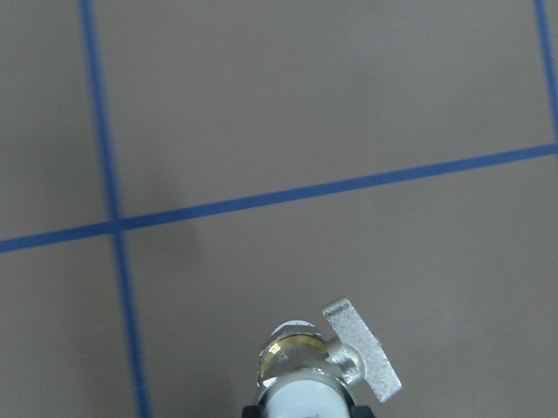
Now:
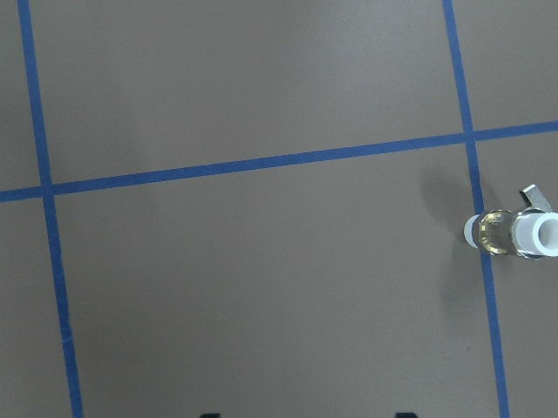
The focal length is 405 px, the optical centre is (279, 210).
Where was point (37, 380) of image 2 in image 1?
out of view
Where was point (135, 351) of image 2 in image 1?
[217, 397]
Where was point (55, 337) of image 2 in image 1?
[130, 386]
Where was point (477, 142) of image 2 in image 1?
out of view
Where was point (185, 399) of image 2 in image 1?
out of view
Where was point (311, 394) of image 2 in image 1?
out of view
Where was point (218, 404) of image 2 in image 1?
out of view
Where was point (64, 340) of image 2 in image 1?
[140, 389]
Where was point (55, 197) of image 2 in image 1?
[126, 233]
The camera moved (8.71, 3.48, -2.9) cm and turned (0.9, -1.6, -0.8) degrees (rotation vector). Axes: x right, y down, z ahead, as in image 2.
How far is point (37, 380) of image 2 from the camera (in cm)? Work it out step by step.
In image 1: out of view, so can't triangulate
Estimated depth ≈ 36.7 cm
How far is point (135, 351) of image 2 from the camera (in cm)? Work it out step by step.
In image 1: (217, 397)
Lens distortion: small
With the camera's turn undone = (217, 397) rotated by (-0.9, 1.6, 0.8) degrees = (225, 403)
Parallax in x = 225 − 135 = 90 px
Pixels from centre = 225 − 279 = -54 px
Depth = (focal length × move right − pixels from centre × move ahead) / parallax = (405 × 8.71 − (-54) × (-2.9)) / 90 = (3527.55 − 156.6) / 90 = 3370.95 / 90 = 37.5 cm
